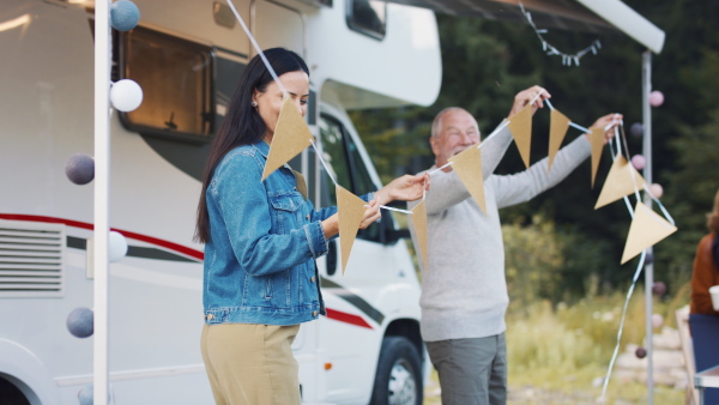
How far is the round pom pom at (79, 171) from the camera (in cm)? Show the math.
Opposite edges: (79, 153), (79, 185)
Physical span ≈ 8.0 cm
Span in the image = 185 − 153 = 32 px
Focal length ≈ 890 px
Distance from the camera = focal length × physical span ÷ span in the image = 890 × 8.0 ÷ 32 = 222.5 cm
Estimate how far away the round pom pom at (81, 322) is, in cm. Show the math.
Opposite edges: (79, 307), (79, 338)
Physical span ≈ 7.8 cm
Span in the image = 338 − 307 = 31 px
Distance from the camera = focal length × physical span ÷ span in the image = 890 × 7.8 ÷ 31 = 223.9 cm
